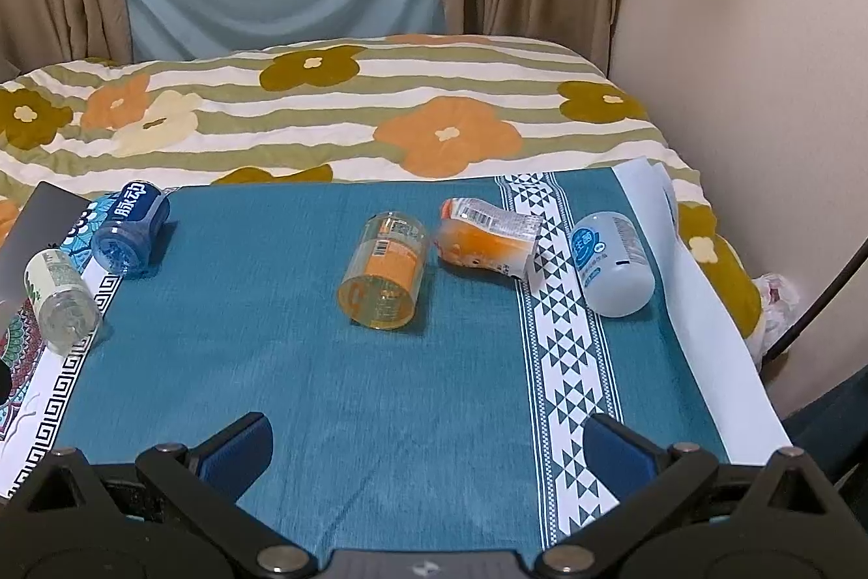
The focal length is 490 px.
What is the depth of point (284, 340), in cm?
38.6
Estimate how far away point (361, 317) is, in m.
0.384
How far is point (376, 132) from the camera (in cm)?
93.5
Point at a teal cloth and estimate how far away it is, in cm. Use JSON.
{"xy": [300, 371], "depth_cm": 36.8}
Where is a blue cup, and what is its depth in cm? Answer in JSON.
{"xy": [131, 227], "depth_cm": 40.5}
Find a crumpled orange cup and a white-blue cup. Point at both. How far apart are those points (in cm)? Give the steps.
Crumpled orange cup: pixel (485, 241), depth ≈ 39.2 cm
White-blue cup: pixel (610, 264), depth ≈ 36.0 cm
Gap in the image plane ≈ 9.8 cm
Depth gap = 39.2 − 36.0 = 3.2 cm
Distance = √(gap in the image plane² + depth gap²) = √(9.8² + 3.2²) = 10.3 cm
